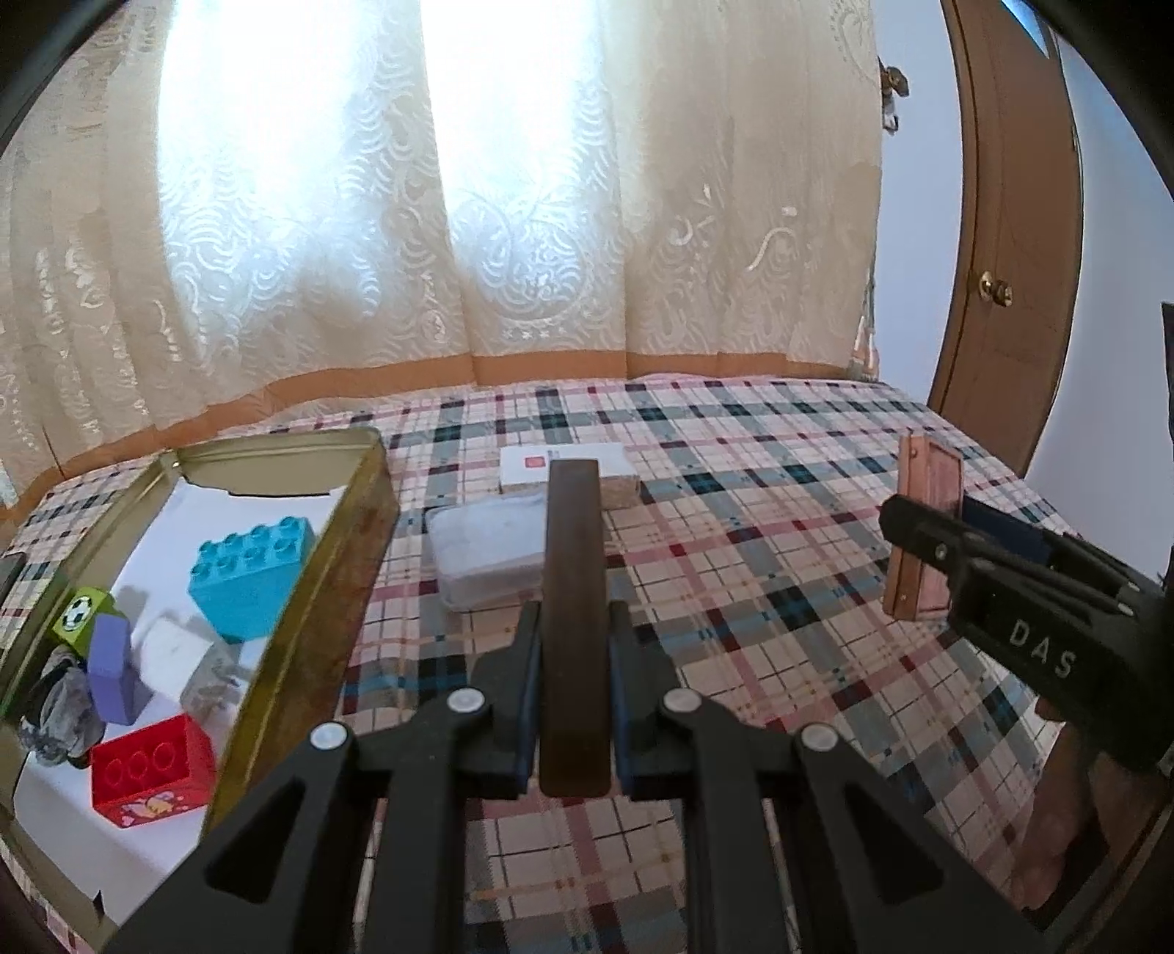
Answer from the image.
Hey, which is nearer the camera, the blue block @ x=242, y=577 or the white box @ x=523, y=461?
=> the blue block
How far does the blue block @ x=242, y=577 sit from the dark wooden slat @ x=572, y=621 (cm)?
=> 15 cm
Is the dark wooden slat @ x=572, y=621's width under 4 cm?
=> yes
